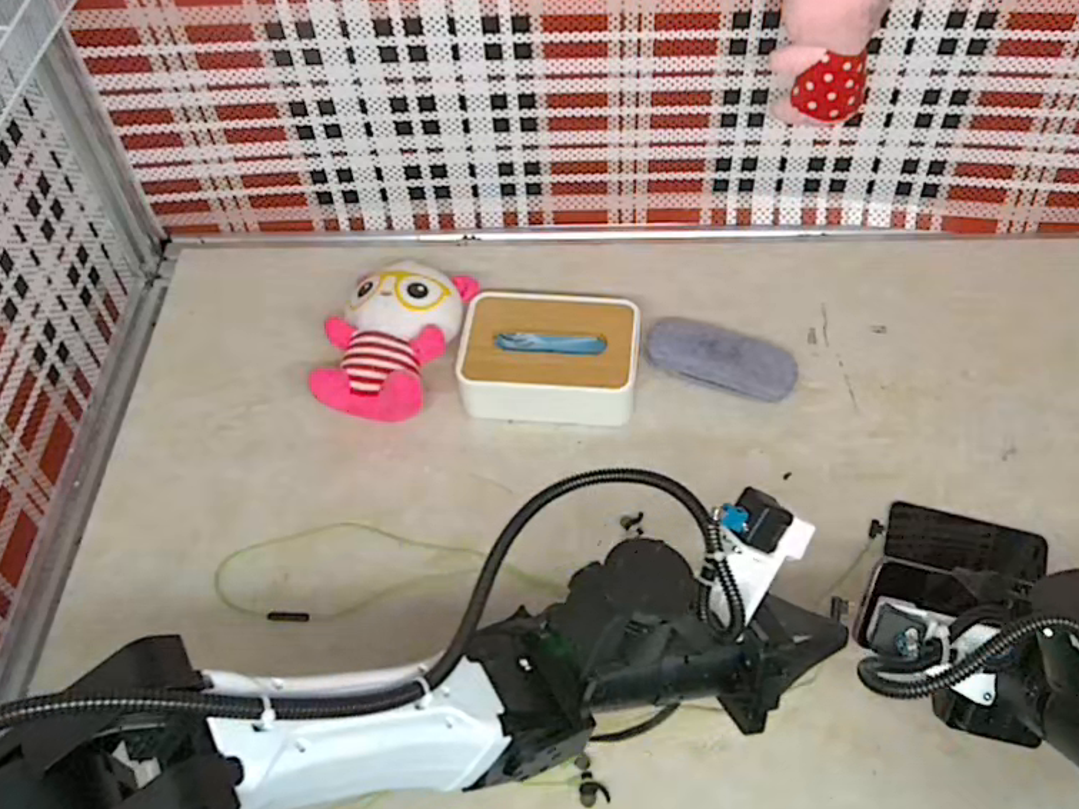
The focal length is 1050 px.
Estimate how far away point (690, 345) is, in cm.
109.1
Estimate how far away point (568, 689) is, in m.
0.632
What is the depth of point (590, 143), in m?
1.198
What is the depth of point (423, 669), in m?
0.573
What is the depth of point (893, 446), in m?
1.055
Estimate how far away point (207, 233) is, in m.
1.270
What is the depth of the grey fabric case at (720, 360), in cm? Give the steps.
Edges: (646, 339), (793, 381)
Physical size ≈ 15.8 cm
Apparent size = √((793 − 646)² + (381 − 339)²) = 153 px
Distance = focal length × physical size ÷ apparent size = 1050 × 15.8 ÷ 153 = 108.4 cm
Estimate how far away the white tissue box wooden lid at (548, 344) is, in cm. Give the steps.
Edges: (458, 344), (639, 344)
Physical size ≈ 18.5 cm
Apparent size = 639 − 458 = 181 px
Distance = focal length × physical size ÷ apparent size = 1050 × 18.5 ÷ 181 = 107.3 cm
